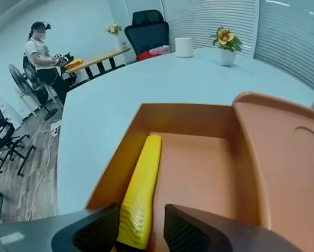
From the lens, the yellow utility knife @ (140,182) is about twelve centimetres away.
From the lens, the spot at (123,123) is about twenty-two centimetres away.
From the lens, the spot at (127,240) is about eight centimetres away.
From the lens, the spot at (150,194) is about eleven centimetres away.
From the lens, the spot at (168,51) is about one hundred twenty-six centimetres away.
From the lens, the spot at (133,145) is about fourteen centimetres away.
The real-world distance between the yellow utility knife @ (140,182) and the spot at (157,46) is approximately one hundred fifty-four centimetres.
